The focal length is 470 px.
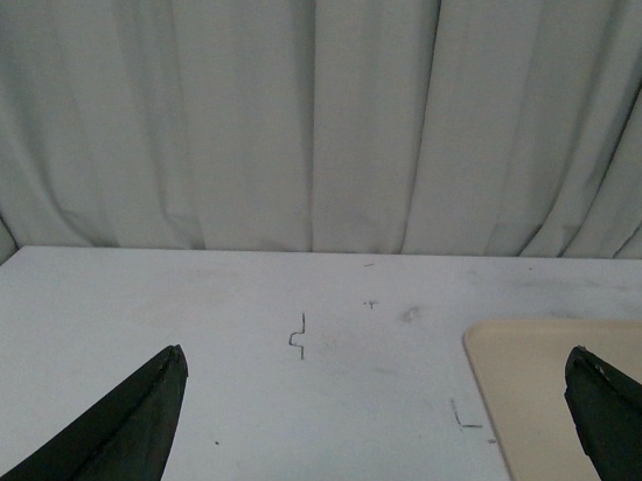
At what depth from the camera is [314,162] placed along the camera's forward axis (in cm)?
53.7

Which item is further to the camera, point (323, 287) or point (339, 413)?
point (323, 287)

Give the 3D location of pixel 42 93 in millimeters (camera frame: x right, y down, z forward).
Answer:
(-303, -159, 509)

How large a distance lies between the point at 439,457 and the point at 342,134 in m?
0.33

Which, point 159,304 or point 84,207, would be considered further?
point 84,207

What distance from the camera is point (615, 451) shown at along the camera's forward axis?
3.29 inches

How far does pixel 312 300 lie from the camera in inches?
21.22

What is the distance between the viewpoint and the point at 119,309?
52.0 centimetres

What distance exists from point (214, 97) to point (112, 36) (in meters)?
0.11

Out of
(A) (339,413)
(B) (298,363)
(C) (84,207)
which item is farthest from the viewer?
(C) (84,207)

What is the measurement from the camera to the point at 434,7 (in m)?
0.45

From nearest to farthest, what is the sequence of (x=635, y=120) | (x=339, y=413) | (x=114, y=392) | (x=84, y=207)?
(x=114, y=392)
(x=339, y=413)
(x=635, y=120)
(x=84, y=207)

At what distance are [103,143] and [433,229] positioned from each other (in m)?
0.40

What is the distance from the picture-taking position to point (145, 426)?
0.08 meters

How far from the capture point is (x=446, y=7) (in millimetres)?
437

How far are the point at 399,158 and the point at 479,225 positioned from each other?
0.14m

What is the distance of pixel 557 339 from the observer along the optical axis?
1.580 ft

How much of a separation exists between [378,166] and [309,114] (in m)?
0.10

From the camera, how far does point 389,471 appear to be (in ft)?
1.15

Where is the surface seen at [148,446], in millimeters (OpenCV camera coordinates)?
(-31, 37, 82)

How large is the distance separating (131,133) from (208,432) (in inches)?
12.98

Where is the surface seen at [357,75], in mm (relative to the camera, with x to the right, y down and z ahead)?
(37, -168, 477)

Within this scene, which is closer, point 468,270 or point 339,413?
point 339,413
